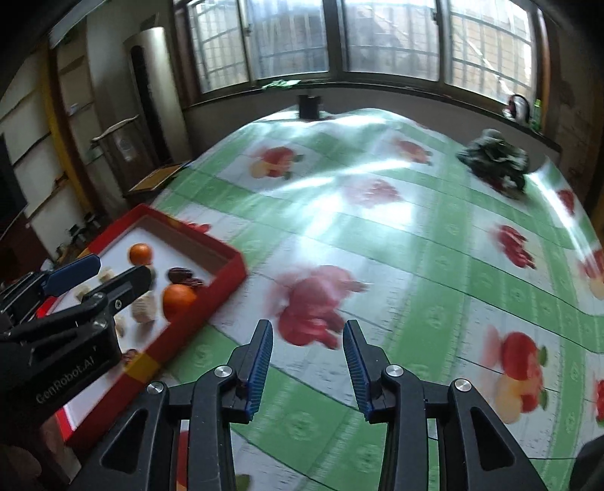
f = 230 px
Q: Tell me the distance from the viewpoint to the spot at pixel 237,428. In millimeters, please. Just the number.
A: 131
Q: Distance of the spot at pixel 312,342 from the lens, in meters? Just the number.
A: 0.176
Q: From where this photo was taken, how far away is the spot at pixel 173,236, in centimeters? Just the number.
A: 28.1
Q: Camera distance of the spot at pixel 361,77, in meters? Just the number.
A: 1.012
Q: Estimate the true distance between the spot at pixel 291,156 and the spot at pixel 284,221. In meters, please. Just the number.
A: 0.168
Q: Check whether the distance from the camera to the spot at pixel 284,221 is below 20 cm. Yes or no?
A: no
